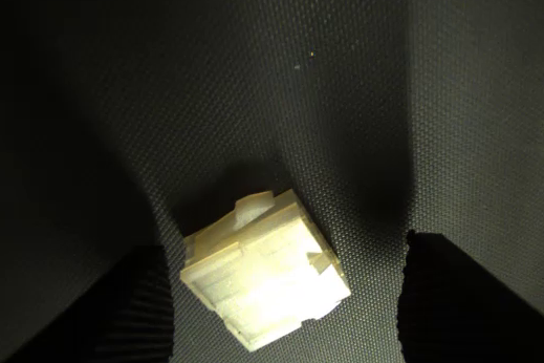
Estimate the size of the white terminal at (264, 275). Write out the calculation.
True span: about 2.9 cm
Opposite edges: (225, 216), (298, 328)
Apparent span = sqrt((298 - 225)^2 + (328 - 216)^2) = 134 px
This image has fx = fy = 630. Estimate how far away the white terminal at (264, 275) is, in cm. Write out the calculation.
Depth = focal length * true span / apparent span = 630 * 2.9 / 134 = 13.6 cm
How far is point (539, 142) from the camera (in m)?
0.13
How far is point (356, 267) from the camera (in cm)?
14.0
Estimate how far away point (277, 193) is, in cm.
12.7
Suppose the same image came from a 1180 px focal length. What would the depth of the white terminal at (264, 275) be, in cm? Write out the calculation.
Depth = focal length * true span / apparent span = 1180 * 2.9 / 134 = 25.5 cm
